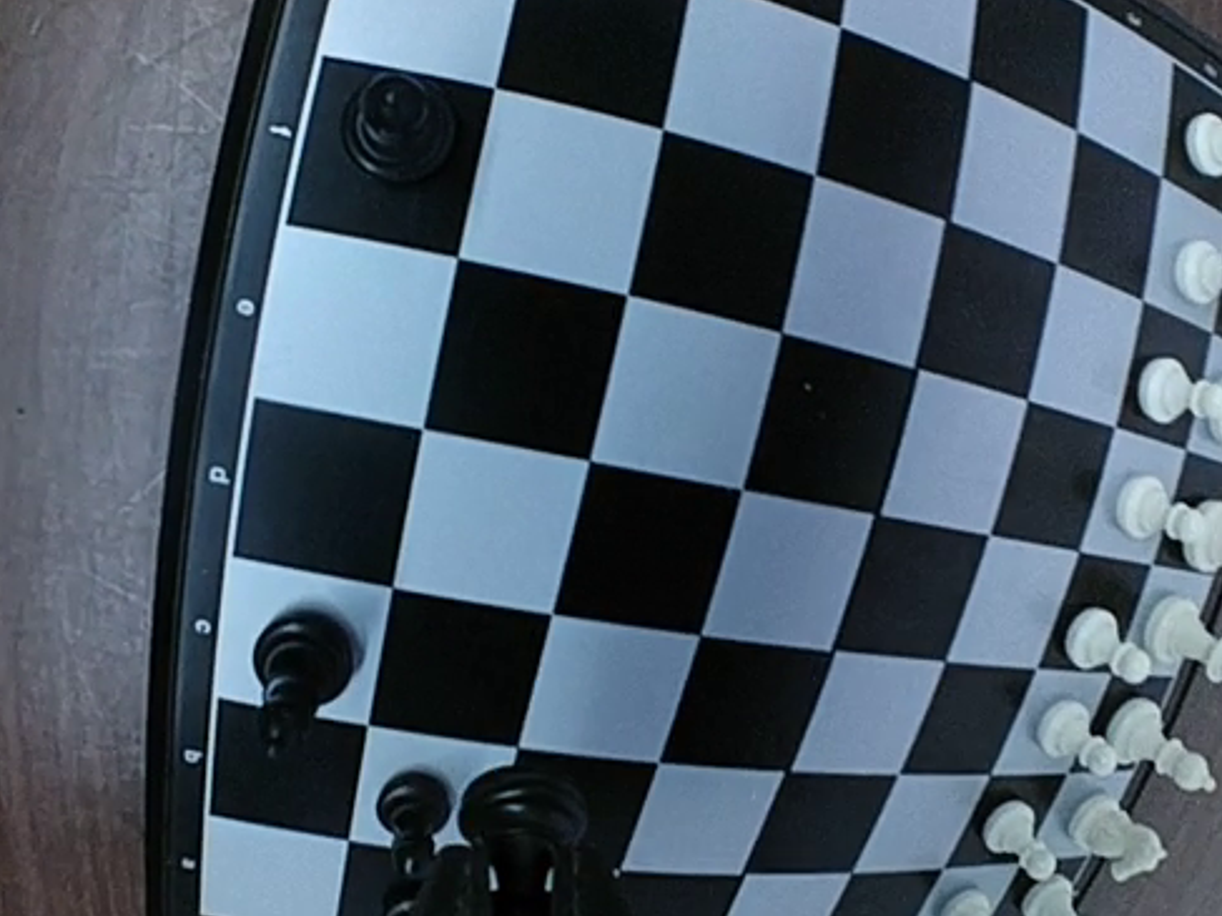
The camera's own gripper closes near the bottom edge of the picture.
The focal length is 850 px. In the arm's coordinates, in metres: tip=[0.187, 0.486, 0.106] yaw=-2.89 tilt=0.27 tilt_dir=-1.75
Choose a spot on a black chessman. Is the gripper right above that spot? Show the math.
Black chessman: pixel (307, 646)
Where the gripper would land: (520, 888)
Gap right in the picture ≈ -0.031 m
Gap up in the picture ≈ 0.006 m
Picture right, in the arm's axes = (cos(yaw), sin(yaw)) = (cos(-2.89), sin(-2.89)) = (-0.969, -0.249)
Picture up, in the arm's axes = (-sin(yaw), cos(yaw)) = (0.249, -0.969)
Move = gap right · picture right + gap up · picture up = -0.031 · (-0.969, -0.249) + 0.006 · (0.249, -0.969) = (0.032, 0.002) m
Target = tip + move = (0.187, 0.486) + (0.032, 0.002) = (0.219, 0.488) m
Distance to move = √(0.032² + 0.002²) = 0.032 m
Lined up (within 0.02 m)? 0.032 ≥ 0.02, so no
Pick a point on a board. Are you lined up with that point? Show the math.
Board: pixel (698, 437)
Where the gripper would land: (520, 888)
Gap right in the picture ≈ 0.044 m
Gap up in the picture ≈ 0.041 m
Picture right, in the arm's axes = (cos(yaw), sin(yaw)) = (cos(-2.89), sin(-2.89)) = (-0.969, -0.249)
Picture up, in the arm's axes = (-sin(yaw), cos(yaw)) = (0.249, -0.969)
Move = gap right · picture right + gap up · picture up = 0.044 · (-0.969, -0.249) + 0.041 · (0.249, -0.969) = (-0.032, -0.051) m
Target = tip + move = (0.187, 0.486) + (-0.032, -0.051) = (0.155, 0.435) m
Distance to move = √((-0.032)² + (-0.051)²) = 0.060 m
Lined up (within 0.02 m)? 0.060 ≥ 0.02, so no
